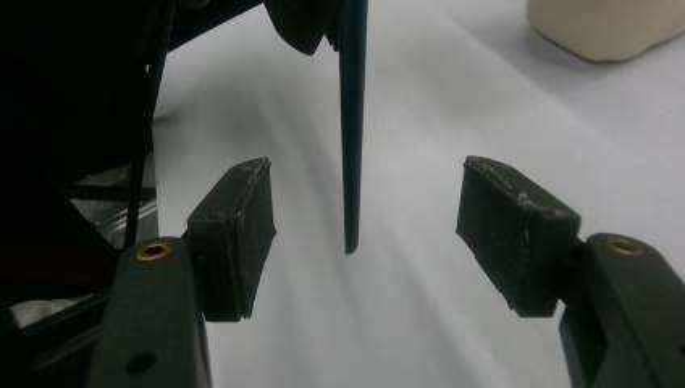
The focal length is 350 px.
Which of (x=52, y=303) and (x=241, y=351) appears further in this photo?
(x=52, y=303)

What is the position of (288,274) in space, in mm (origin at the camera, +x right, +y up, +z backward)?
(-30, -44, -197)

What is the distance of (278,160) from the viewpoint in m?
0.25

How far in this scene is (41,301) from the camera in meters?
0.27

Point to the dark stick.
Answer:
[351, 146]

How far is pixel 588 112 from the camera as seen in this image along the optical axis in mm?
196

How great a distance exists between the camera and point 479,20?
0.27 meters

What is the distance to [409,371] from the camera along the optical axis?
0.15 m

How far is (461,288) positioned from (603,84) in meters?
0.15

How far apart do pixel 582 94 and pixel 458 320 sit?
154 millimetres

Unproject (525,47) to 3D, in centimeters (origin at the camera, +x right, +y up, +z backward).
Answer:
(12.8, 10.2, -24.1)

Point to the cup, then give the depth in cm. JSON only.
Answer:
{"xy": [601, 28], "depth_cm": 19.2}

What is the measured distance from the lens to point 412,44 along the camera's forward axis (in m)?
0.28

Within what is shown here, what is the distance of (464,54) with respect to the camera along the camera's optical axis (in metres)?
0.26

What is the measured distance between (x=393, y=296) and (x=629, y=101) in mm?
169

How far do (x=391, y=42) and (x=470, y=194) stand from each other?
9.15 inches

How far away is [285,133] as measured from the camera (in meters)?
0.27

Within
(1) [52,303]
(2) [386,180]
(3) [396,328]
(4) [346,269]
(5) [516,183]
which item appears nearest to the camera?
(5) [516,183]

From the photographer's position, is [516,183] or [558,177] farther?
[558,177]
